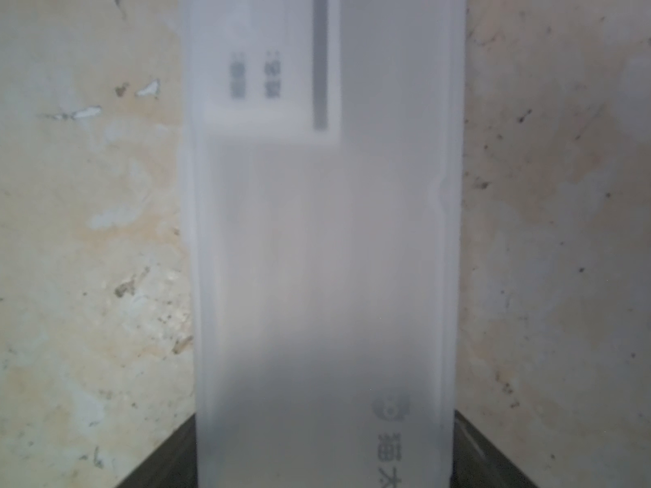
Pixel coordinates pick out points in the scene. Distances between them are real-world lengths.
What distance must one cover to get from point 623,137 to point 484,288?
2.45 inches

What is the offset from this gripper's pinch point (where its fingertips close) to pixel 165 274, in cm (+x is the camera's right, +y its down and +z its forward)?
(-5.4, -4.6, -0.1)

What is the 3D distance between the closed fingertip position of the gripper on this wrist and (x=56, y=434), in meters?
0.095

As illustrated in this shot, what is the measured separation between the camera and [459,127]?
0.295 ft

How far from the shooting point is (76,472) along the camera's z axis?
93 millimetres

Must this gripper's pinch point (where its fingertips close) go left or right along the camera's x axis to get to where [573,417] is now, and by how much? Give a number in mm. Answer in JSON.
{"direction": "right", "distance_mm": 83}

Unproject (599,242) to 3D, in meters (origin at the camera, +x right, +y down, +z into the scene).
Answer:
(0.090, 0.000, 0.089)

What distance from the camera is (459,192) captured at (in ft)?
0.296

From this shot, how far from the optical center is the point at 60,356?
92mm

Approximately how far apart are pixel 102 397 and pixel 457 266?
0.419 feet

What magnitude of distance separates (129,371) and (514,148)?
0.477ft

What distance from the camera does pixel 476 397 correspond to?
0.293 feet

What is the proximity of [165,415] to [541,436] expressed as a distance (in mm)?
128

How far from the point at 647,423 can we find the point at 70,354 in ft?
0.645

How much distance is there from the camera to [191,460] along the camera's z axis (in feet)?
0.245

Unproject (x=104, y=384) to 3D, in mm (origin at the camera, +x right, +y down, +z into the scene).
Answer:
(-76, 45, 92)

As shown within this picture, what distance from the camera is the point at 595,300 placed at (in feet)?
0.293

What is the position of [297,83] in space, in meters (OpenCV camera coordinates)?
(-0.009, -0.046, 0.087)

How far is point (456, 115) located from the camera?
90 millimetres

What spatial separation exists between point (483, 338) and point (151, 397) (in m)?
0.114

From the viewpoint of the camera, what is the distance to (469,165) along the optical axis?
0.091 m
